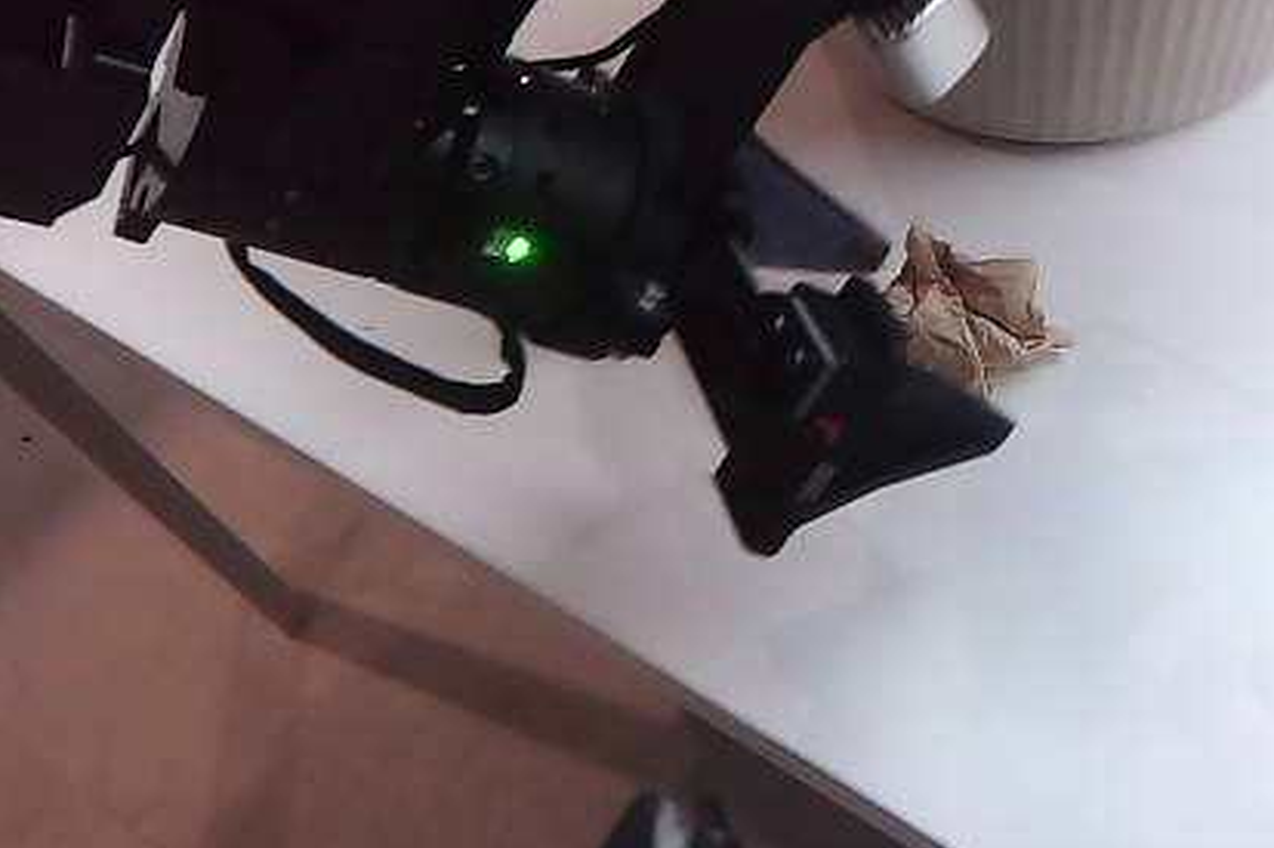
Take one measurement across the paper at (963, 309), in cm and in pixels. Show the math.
Actual size ≈ 5.5 cm
Endpoints: (892, 282), (1062, 348)
Apparent size = √((1062 - 892)² + (348 - 282)²) = 182 px
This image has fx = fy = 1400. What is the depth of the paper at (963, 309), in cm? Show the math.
Depth = focal length × actual size / apparent size = 1400 × 5.5 / 182 = 42.3 cm
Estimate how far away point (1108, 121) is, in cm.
45.0
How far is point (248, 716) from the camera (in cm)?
119.1
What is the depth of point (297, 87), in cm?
24.5
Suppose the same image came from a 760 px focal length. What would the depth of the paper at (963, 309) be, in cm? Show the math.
Depth = focal length × actual size / apparent size = 760 × 5.5 / 182 = 23.0 cm
